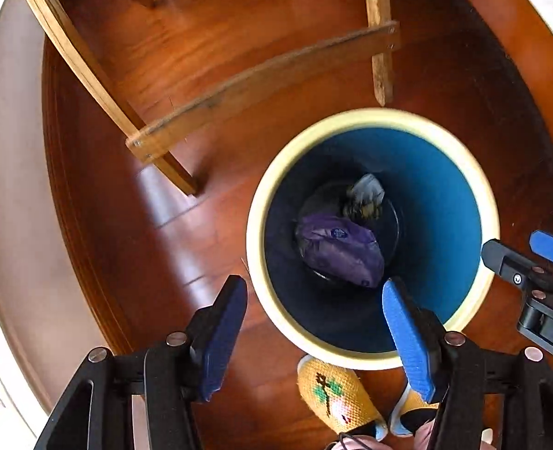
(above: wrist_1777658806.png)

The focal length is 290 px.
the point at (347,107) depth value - 46.5 cm.
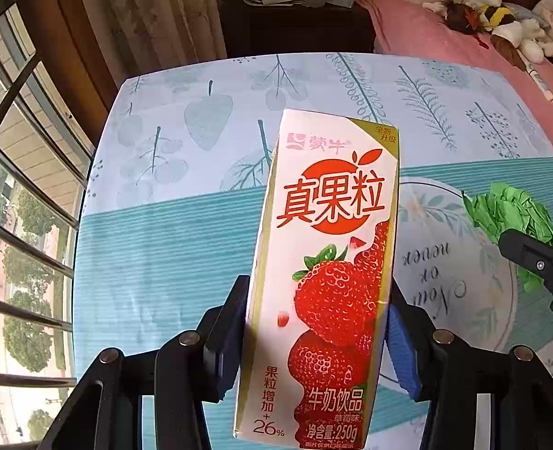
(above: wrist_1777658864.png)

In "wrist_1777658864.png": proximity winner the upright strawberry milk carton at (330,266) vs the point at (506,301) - The upright strawberry milk carton at (330,266).
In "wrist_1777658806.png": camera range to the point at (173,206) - 50.9 cm.
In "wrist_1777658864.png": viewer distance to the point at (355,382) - 8.5 cm.
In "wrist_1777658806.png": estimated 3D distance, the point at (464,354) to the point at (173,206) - 51.5 cm.
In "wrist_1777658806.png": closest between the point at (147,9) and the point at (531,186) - The point at (531,186).
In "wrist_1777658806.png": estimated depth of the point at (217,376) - 8.1 cm.
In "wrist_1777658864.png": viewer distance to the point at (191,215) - 25.1 cm.
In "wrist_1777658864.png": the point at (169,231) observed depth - 24.5 cm.
